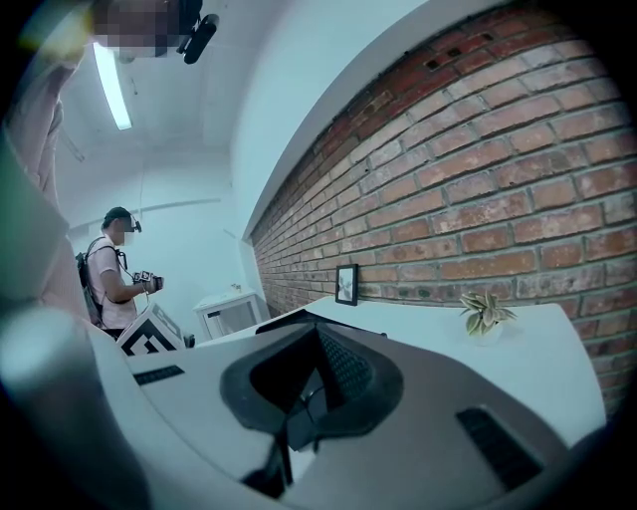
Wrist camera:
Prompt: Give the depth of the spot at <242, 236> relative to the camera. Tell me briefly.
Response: The depth is 1824 mm.

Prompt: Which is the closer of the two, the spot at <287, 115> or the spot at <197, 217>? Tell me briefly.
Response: Going with the spot at <287, 115>.

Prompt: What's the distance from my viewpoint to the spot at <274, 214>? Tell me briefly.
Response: 1148 mm or so.

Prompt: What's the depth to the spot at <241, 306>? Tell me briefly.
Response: That's 1909 mm.

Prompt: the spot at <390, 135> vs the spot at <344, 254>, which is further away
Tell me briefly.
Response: The spot at <344, 254> is deeper.

